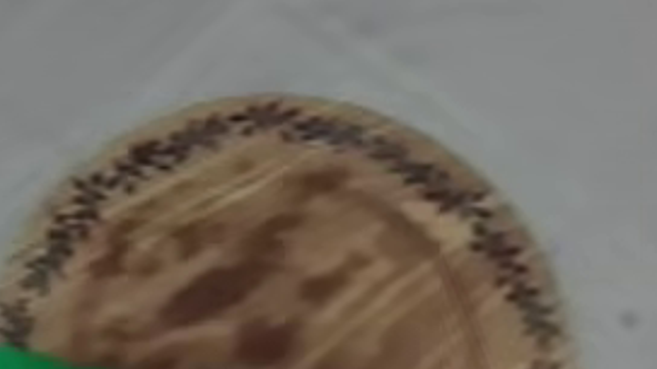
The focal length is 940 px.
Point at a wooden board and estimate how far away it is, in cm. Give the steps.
Location: (278, 264)
Edge pixels: (33, 347), (564, 329)
Apparent size = √((564 − 33)² + (347 − 329)²) = 531 px
Physical size ≈ 28.0 cm
Distance from the camera = focal length × physical size ÷ apparent size = 940 × 28.0 ÷ 531 = 49.6 cm
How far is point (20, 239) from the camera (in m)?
0.49
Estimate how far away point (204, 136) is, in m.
0.52
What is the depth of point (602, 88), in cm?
55.4
